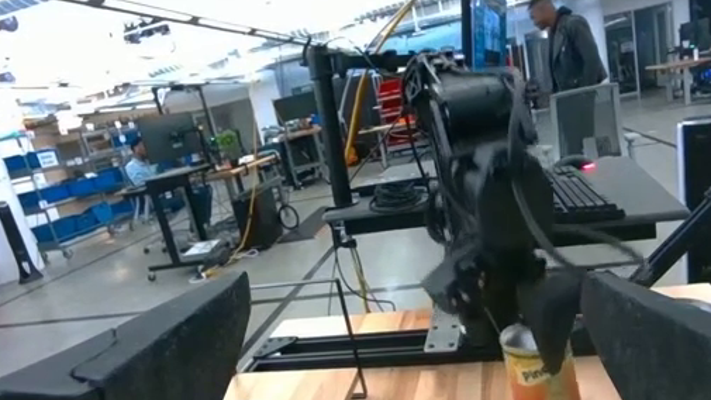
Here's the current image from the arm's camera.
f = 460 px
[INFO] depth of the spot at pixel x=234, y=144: 5.1 m
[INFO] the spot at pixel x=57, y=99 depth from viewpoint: 5.1 m
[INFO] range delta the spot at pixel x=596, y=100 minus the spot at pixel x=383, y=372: 2.6 m
